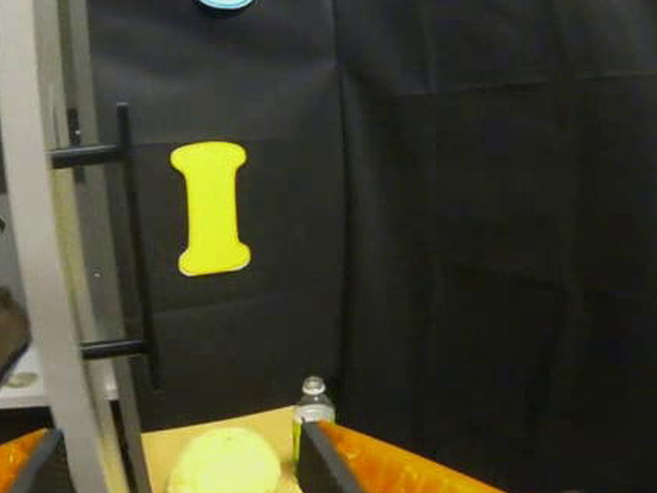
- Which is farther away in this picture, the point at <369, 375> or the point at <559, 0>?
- The point at <369, 375>
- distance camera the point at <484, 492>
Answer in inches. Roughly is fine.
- About 4 in
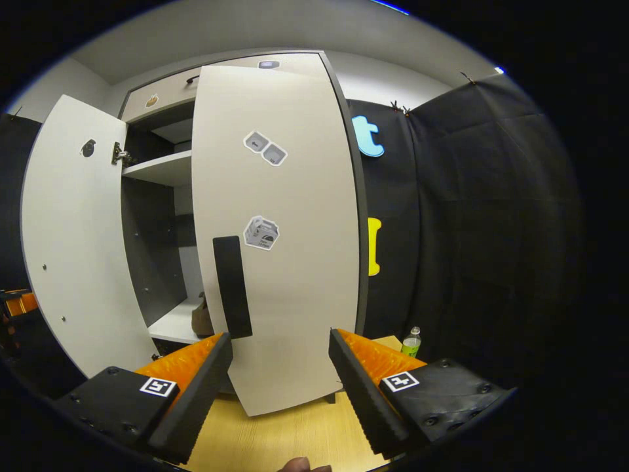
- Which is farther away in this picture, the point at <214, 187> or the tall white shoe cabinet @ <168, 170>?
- The tall white shoe cabinet @ <168, 170>
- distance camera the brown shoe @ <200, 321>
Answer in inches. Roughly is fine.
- About 15 in
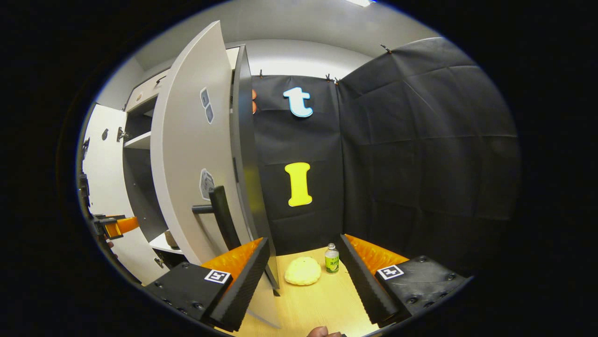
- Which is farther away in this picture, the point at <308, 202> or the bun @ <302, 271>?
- The point at <308, 202>
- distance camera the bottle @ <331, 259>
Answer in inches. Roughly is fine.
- About 22 in
